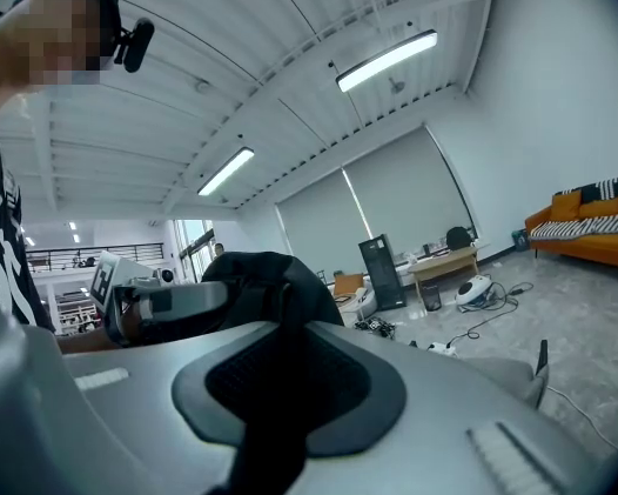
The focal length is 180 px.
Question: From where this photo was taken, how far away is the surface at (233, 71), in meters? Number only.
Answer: 1.075

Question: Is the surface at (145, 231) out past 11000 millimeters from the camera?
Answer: nope

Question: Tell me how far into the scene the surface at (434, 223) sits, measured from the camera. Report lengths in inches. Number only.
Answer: 104.2

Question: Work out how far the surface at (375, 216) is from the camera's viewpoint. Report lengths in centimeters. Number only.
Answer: 308.2

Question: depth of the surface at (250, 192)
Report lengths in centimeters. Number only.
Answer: 366.8

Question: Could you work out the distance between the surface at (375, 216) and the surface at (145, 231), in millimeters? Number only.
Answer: 9199

